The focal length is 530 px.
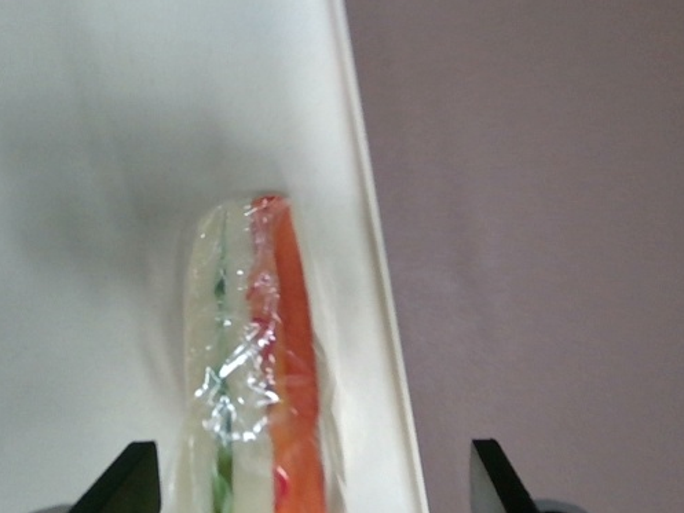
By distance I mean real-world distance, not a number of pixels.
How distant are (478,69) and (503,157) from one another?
43 mm

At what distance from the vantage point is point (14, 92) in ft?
0.779

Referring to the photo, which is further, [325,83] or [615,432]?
[615,432]

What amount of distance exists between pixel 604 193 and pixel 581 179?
0.014 meters

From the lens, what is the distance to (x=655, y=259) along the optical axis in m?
0.263

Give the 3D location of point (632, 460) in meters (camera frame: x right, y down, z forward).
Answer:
(0.154, 0.108, 0.274)

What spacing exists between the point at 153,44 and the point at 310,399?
17.0 cm

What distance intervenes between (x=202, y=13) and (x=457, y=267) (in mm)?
166

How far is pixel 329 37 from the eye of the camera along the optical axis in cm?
24.2

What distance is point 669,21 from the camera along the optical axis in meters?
0.250

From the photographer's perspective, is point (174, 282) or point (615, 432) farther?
point (615, 432)

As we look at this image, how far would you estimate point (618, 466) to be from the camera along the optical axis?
0.898 ft

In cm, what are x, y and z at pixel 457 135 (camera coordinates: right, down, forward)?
(5.5, -5.7, 25.1)

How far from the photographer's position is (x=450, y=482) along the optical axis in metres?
0.270

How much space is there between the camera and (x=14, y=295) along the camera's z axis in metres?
0.247

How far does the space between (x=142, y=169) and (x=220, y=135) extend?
0.128 feet

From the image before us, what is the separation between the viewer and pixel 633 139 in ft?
0.838

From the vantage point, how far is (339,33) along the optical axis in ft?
0.795

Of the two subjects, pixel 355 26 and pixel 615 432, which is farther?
pixel 615 432

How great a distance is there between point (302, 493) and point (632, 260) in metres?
0.194

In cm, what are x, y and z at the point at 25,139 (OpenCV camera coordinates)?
(-14.2, -5.3, 24.0)
